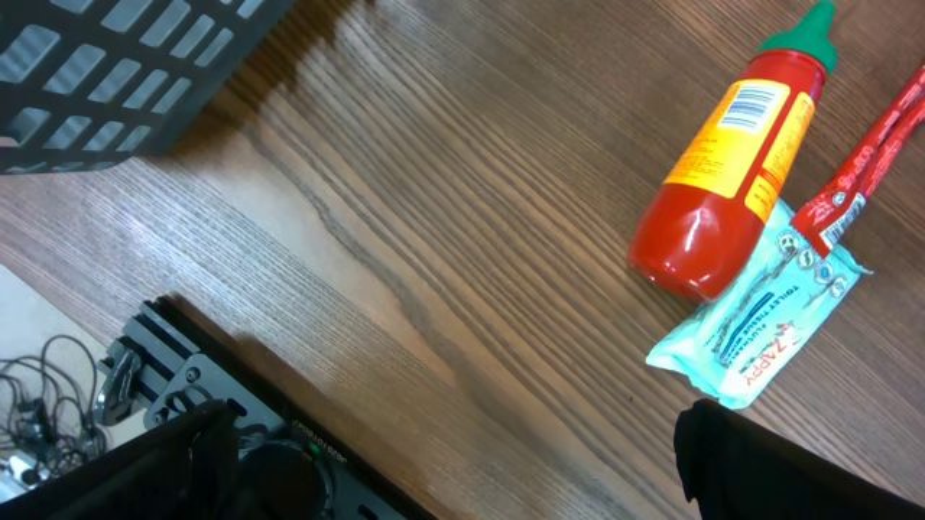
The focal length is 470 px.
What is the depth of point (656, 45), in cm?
29.4
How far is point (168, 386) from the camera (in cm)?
30.6
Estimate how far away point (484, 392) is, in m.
0.323
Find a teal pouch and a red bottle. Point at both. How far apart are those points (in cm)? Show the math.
Teal pouch: pixel (733, 344), depth ≈ 28.1 cm
Red bottle: pixel (701, 226), depth ≈ 24.8 cm
Gap in the image plane ≈ 7.8 cm
Depth gap = 28.1 − 24.8 = 3.3 cm
Straight-line distance = √(gap in the image plane² + depth gap²) = √(7.8² + 3.3²) = 8.5 cm
